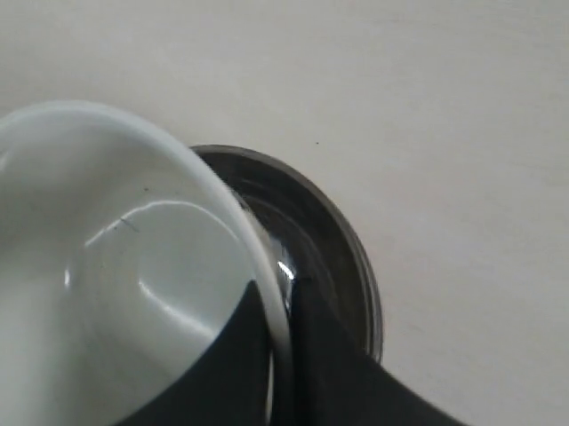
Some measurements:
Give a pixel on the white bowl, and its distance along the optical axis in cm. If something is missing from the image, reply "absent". (108, 257), 14.5 cm
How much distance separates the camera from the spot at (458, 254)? 22.2 cm.
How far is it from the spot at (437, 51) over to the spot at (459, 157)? 6.7 cm.
